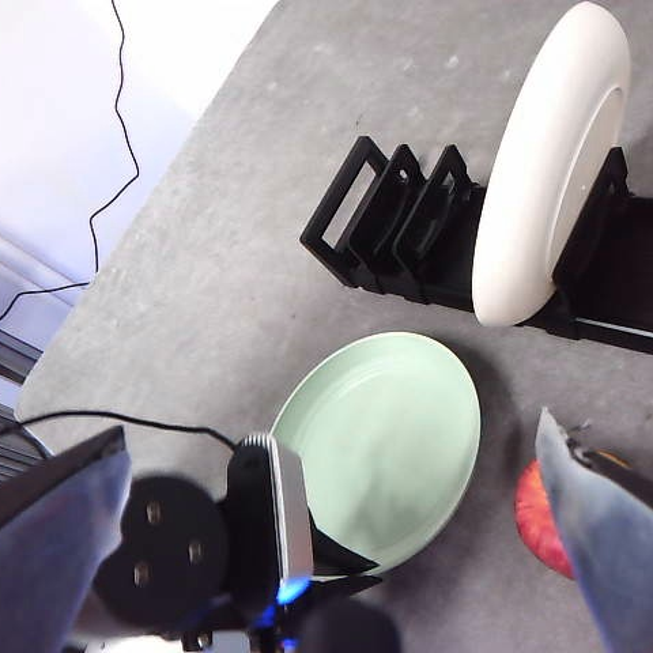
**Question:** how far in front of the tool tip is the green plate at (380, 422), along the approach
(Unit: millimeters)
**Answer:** 314

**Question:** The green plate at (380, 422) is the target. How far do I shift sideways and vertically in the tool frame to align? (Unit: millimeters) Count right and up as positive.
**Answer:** (34, -179)

